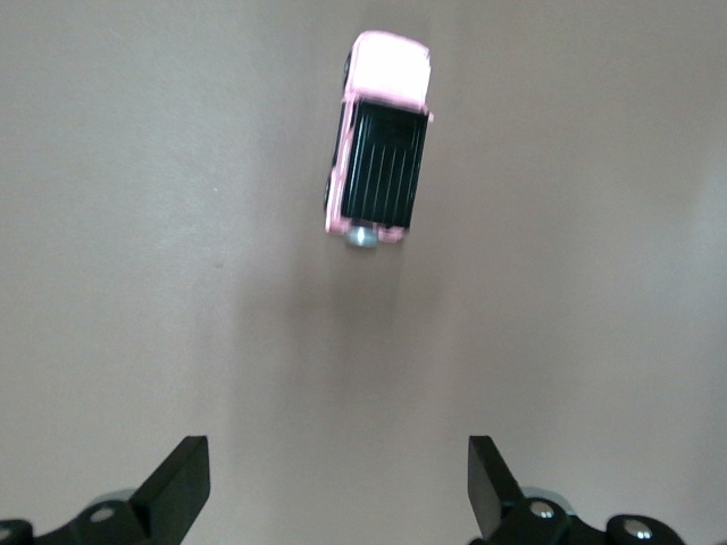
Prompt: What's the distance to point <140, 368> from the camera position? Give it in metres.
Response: around 0.285 metres

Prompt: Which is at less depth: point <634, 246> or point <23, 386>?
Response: point <23, 386>

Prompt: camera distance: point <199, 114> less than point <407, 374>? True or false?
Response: true

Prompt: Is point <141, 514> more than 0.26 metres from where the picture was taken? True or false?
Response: false

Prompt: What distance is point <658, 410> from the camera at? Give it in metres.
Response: around 0.374 metres

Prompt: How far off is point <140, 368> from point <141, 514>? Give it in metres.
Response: around 0.195 metres

